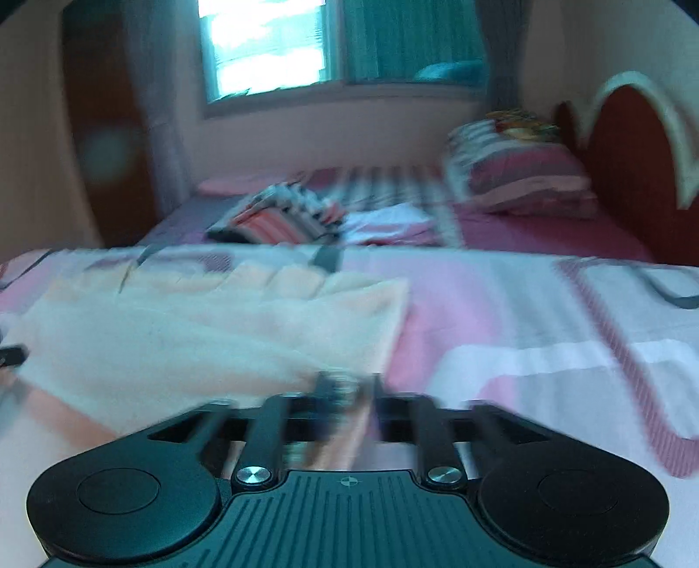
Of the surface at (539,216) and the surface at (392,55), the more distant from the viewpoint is the surface at (392,55).
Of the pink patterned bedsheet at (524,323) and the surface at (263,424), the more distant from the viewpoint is the pink patterned bedsheet at (524,323).
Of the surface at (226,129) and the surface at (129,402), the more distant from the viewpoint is the surface at (226,129).
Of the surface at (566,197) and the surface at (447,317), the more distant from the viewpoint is the surface at (566,197).
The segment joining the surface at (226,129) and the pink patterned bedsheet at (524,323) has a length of 1.892 meters.
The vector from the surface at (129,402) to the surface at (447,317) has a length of 0.211 meters.
